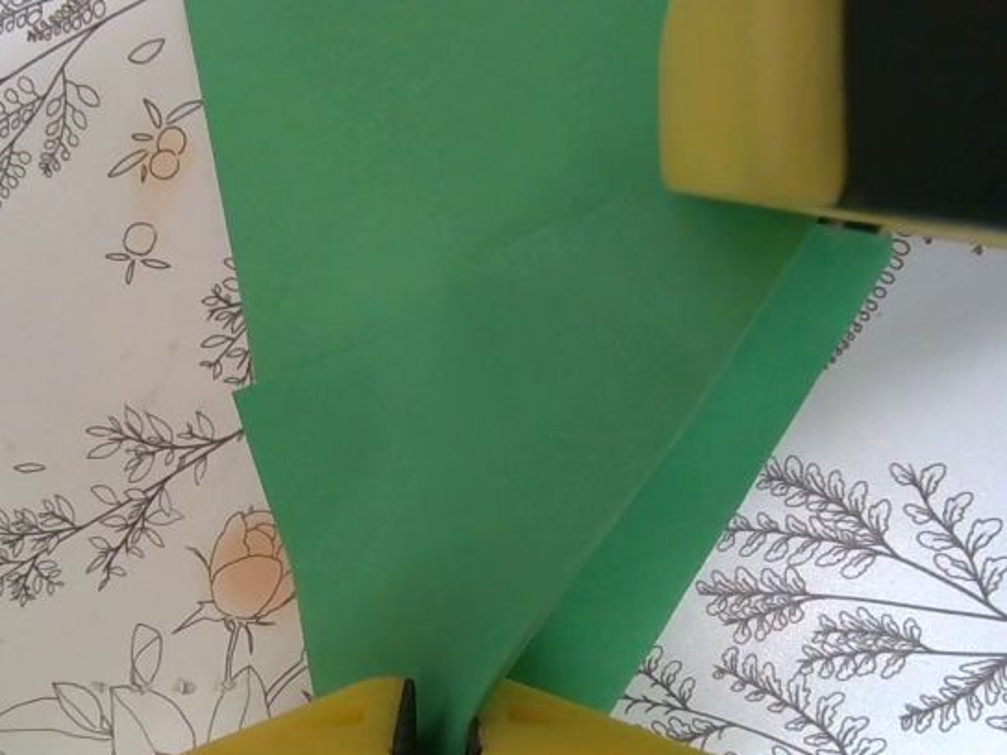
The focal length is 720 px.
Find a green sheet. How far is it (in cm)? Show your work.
Location: (517, 343)
Edges: (241, 409), (841, 330)
Size in pixels = sqrt((841 - 241)^2 + (409 - 330)^2) = 605 px
Real size: about 9.2 cm
Distance from the camera = focal length * real size / size in pixels = 720 * 9.2 / 605 = 10.9 cm
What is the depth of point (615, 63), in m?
0.10
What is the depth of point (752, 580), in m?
0.11
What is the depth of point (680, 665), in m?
0.11
